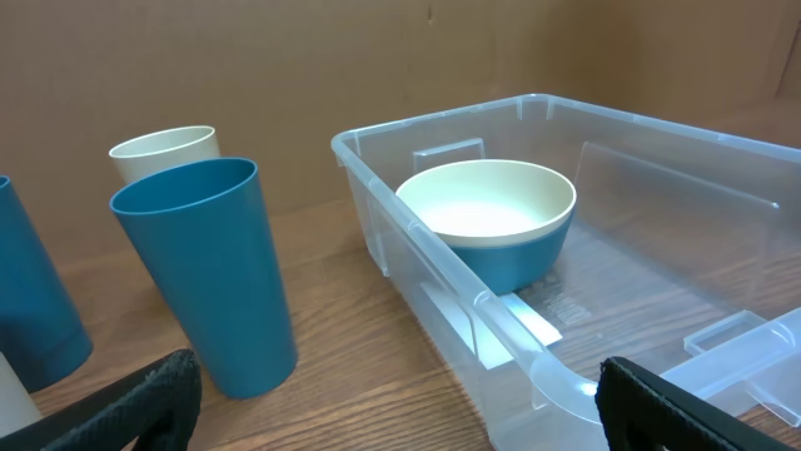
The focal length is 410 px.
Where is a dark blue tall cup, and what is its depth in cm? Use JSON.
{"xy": [190, 213], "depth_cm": 22.9}
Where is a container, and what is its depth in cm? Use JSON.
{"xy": [668, 290], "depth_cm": 36.3}
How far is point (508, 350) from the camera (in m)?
0.161
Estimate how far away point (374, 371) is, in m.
0.323
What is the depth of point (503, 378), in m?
0.207
